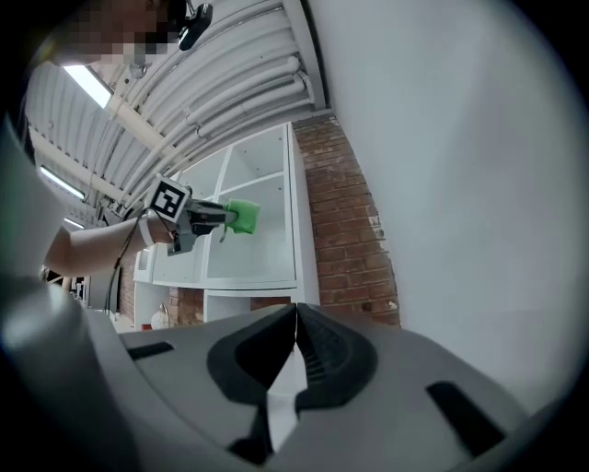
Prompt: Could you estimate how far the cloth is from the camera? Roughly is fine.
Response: 34 cm

